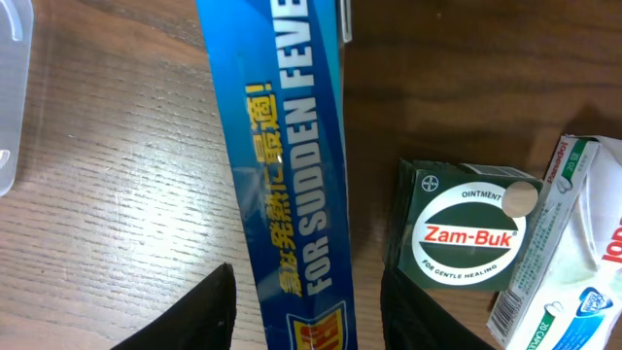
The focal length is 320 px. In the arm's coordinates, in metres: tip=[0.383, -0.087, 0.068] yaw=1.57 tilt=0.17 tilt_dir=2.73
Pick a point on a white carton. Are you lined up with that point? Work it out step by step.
White carton: pixel (556, 311)
Where the gripper would land: (298, 197)
Offset right in the picture ~ 0.132 m
Offset up in the picture ~ -0.052 m
Picture right, in the arm's axes = (cos(yaw), sin(yaw)) = (cos(1.57), sin(1.57)) = (0.001, 1.000)
Picture up, in the arm's axes = (-sin(yaw), cos(yaw)) = (-1.000, 0.001)
Move = offset right * picture right + offset up * picture up = 0.132 * (0.001, 1.000) + (-0.052) * (-1.000, 0.001) = (0.052, 0.132) m
Goal = tip + move = (0.383, -0.087) + (0.052, 0.132) = (0.435, 0.045) m
Length of the move = sqrt(0.052**2 + 0.132**2) = 0.142 m
Lined up (within 0.02 m)? 0.142 >= 0.02, so no
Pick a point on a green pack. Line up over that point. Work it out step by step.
Green pack: pixel (465, 203)
Where the gripper would land: (298, 197)
Offset right in the picture ~ 0.077 m
Offset up in the picture ~ 0.007 m
Picture right, in the arm's axes = (cos(yaw), sin(yaw)) = (cos(1.57), sin(1.57)) = (0.001, 1.000)
Picture up, in the arm's axes = (-sin(yaw), cos(yaw)) = (-1.000, 0.001)
Move = offset right * picture right + offset up * picture up = 0.077 * (0.001, 1.000) + 0.007 * (-1.000, 0.001) = (-0.007, 0.077) m
Goal = tip + move = (0.383, -0.087) + (-0.007, 0.077) = (0.376, -0.010) m
Length of the move = sqrt((-0.007)**2 + 0.077**2) = 0.077 m
Lined up already (within 0.02 m)? 0.077 >= 0.02, so no
